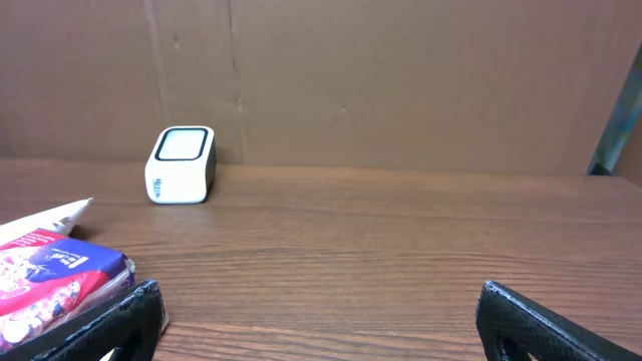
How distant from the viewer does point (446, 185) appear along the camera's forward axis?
0.576m

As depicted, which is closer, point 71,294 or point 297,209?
point 71,294

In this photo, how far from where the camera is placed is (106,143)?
0.649 m

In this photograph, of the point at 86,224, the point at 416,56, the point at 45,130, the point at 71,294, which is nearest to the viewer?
the point at 71,294

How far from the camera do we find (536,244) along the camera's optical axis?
0.425 metres

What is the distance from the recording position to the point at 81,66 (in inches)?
23.08

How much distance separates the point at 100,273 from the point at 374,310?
0.259 m

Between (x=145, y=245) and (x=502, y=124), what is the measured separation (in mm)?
611

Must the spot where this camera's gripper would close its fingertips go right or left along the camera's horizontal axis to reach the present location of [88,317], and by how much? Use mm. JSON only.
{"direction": "left", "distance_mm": 49}

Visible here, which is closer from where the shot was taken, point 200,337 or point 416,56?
point 200,337

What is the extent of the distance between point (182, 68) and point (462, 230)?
0.535 m

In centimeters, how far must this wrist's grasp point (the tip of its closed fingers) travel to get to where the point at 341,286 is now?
27.0

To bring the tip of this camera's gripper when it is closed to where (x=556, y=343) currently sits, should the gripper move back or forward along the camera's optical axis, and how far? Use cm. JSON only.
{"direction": "back", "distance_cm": 3.0}

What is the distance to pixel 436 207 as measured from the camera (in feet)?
1.672

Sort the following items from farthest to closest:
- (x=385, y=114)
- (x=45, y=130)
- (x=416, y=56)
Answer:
(x=45, y=130) > (x=385, y=114) > (x=416, y=56)

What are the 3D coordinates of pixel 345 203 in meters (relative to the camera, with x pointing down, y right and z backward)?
(0.038, 0.043, -0.515)

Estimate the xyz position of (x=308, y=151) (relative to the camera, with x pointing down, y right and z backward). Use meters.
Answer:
(-0.053, -0.019, -0.634)

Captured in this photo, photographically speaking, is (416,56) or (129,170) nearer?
(416,56)

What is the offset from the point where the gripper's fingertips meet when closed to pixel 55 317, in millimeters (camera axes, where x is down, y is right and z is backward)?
(75, -208, -162)

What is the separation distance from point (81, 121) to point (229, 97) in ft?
1.000

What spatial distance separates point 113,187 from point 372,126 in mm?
468

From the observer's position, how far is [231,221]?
466mm

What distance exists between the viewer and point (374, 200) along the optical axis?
527mm

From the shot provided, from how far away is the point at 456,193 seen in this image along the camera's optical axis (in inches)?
21.78

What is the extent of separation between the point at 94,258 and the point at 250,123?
0.371 meters

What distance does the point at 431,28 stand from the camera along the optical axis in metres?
0.528

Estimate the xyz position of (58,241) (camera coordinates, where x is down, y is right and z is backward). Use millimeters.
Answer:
(62, -259, -322)
